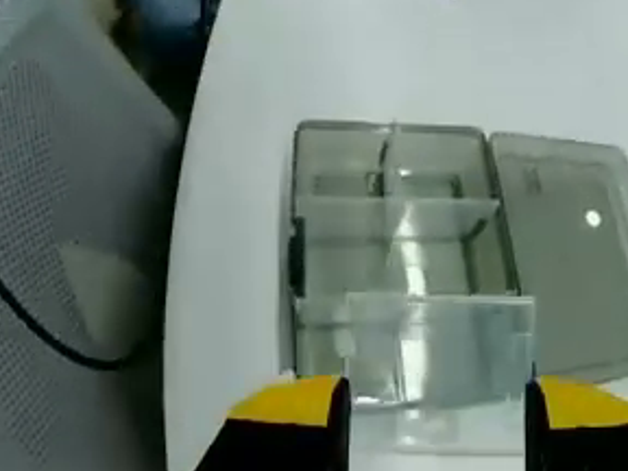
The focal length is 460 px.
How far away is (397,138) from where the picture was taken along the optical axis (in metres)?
0.269

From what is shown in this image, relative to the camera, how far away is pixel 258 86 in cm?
33.3

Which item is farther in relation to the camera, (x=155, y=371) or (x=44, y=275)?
(x=155, y=371)

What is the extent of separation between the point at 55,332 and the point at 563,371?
267 millimetres

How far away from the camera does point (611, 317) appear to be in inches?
9.39

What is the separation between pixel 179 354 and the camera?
0.257 meters

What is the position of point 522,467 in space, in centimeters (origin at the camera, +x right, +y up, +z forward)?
(11.0, -14.0, 22.5)

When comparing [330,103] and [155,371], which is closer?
[155,371]

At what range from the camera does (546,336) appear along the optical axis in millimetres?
231

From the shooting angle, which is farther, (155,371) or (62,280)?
(155,371)

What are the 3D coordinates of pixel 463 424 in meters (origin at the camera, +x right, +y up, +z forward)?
(0.078, -0.110, 0.239)

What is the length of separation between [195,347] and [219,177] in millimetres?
110

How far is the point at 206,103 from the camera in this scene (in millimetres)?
327

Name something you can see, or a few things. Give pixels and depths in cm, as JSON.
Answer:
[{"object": "box", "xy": [393, 212], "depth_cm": 27.3}]

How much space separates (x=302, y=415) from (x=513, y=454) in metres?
0.199

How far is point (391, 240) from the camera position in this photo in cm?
28.3

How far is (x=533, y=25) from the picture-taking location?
37.1cm

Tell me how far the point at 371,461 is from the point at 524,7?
0.420 metres
